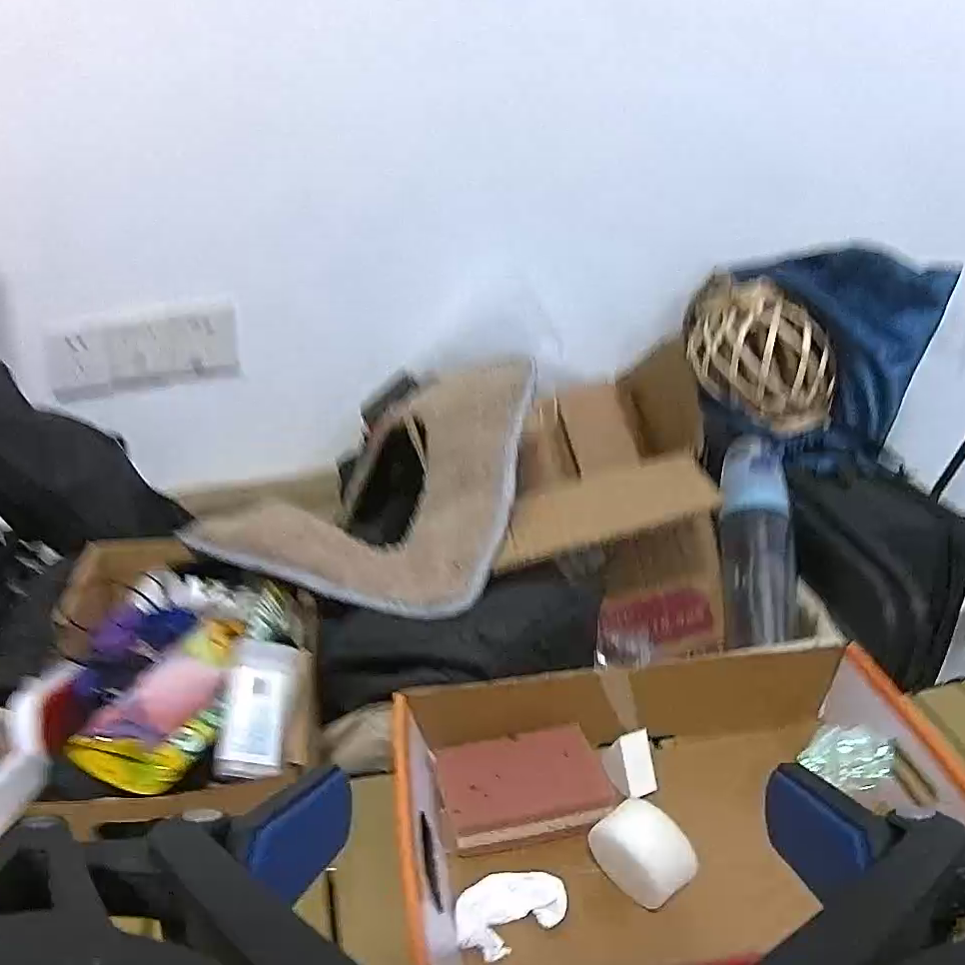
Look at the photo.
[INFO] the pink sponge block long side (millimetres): 103
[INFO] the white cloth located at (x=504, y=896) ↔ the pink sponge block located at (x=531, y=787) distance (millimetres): 76
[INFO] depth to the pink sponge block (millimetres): 447
